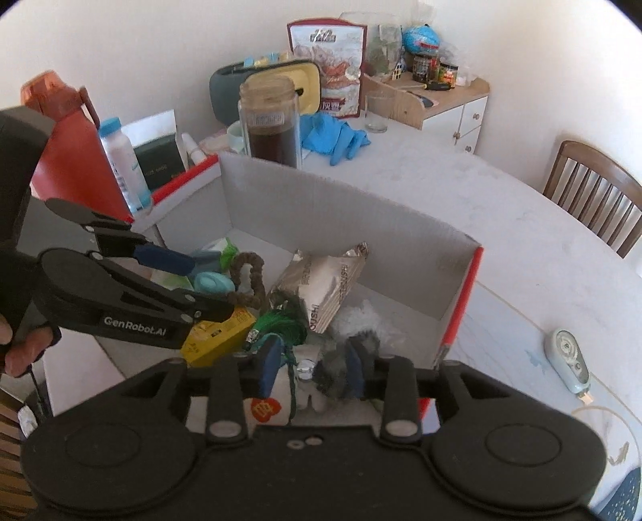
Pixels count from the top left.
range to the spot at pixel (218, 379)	7.6cm
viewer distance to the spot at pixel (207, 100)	54.6cm
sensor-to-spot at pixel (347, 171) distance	45.0cm
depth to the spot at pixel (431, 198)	40.5cm
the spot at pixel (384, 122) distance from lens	53.8cm
